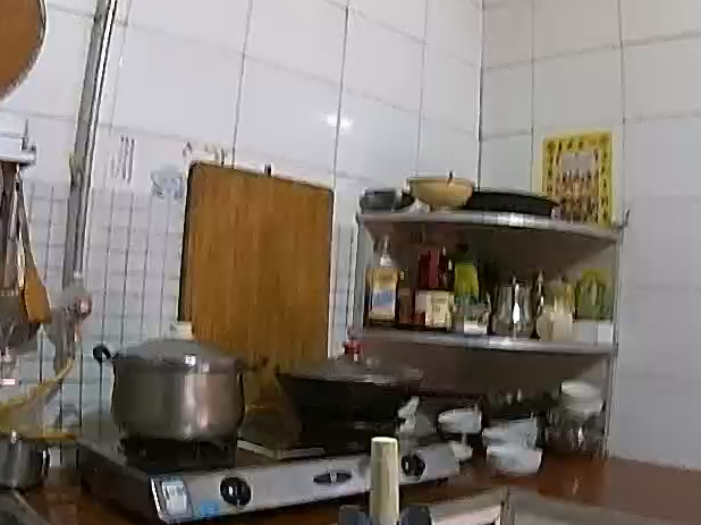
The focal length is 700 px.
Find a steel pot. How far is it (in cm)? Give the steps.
Pixel: (177, 388)
Edges: (112, 387), (242, 387)
Span in pixels = 242 − 112 = 130 px
Real span ≈ 23.3 cm
Distance from the camera = focal length × real span / span in pixels = 700 × 23.3 / 130 = 125.5 cm
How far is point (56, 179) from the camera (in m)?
1.323
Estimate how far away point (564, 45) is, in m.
2.057
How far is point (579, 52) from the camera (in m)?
2.023
